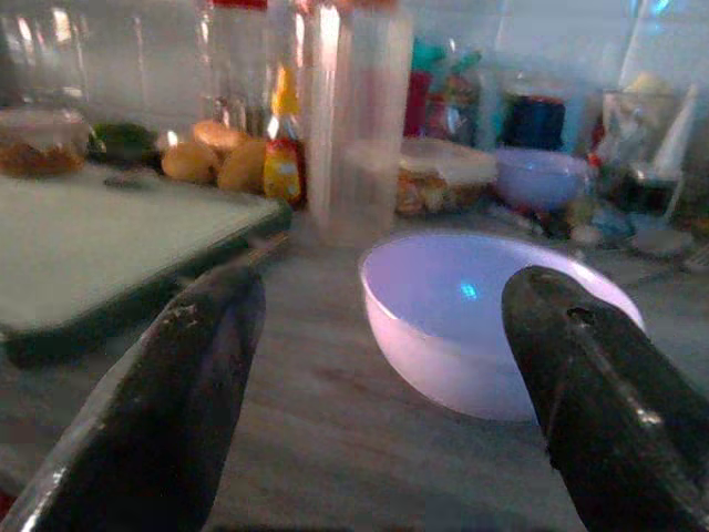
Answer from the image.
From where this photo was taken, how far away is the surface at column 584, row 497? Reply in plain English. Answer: Seen from the camera, the surface at column 584, row 497 lies at a depth of 6.7 cm.
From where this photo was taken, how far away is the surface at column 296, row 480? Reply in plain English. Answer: Seen from the camera, the surface at column 296, row 480 lies at a depth of 20.1 cm.
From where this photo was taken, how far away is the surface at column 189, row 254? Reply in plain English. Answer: Seen from the camera, the surface at column 189, row 254 lies at a depth of 35.5 cm.
